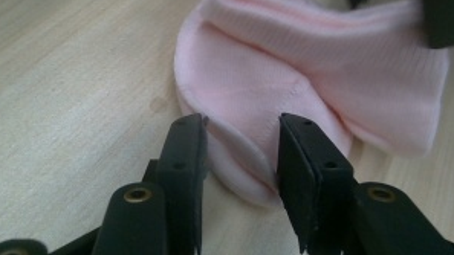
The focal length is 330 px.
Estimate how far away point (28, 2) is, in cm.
11.4
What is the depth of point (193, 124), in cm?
8.9
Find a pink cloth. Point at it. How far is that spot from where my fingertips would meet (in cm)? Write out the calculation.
Where the fingertips would meet: at (238, 142), depth ≈ 11.4 cm
Pink cloth: at (277, 55), depth ≈ 11.3 cm
Ahead = object depth - fingertip depth = 11.3 - 11.4 = -0.1 cm
Right of the fingertips ≈ 1.3 cm
Down from the fingertips ≈ -3.0 cm
Total distance = √(ahead² + right² + down²) = √((-0.1)² + 1.3² + (-3.0)²) = 3.3 cm
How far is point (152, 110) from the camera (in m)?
0.11
